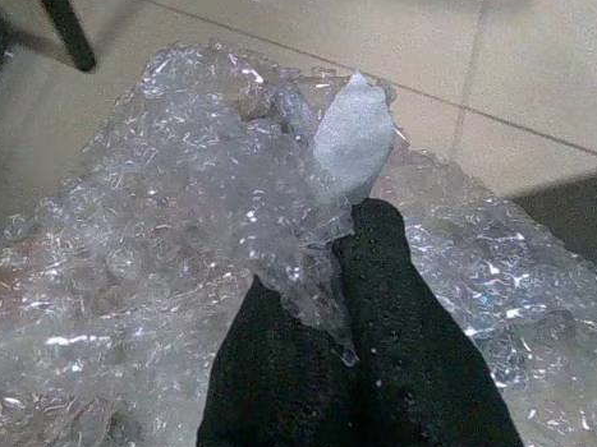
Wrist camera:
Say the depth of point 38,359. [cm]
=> 11.3 cm.
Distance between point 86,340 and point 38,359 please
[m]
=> 0.011 m.
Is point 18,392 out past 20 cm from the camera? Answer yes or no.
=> No.
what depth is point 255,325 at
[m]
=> 0.067 m.
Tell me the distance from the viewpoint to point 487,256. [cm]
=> 11.3 cm.
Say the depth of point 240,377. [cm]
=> 6.3 cm.
